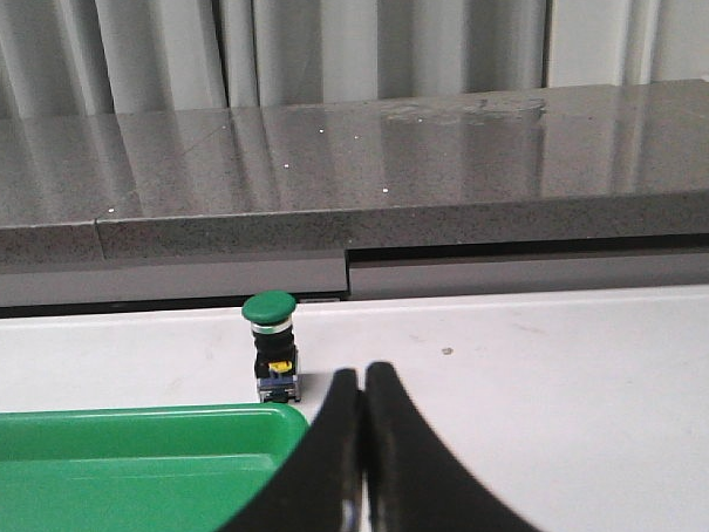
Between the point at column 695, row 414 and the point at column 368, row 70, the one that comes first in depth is the point at column 695, row 414.
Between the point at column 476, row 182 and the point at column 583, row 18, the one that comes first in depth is the point at column 476, row 182.
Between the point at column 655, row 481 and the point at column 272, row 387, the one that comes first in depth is the point at column 655, row 481.
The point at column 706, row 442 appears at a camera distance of 36.9cm.
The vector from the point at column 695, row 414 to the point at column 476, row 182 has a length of 27.4cm.
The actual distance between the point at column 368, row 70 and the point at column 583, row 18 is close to 38.8cm.
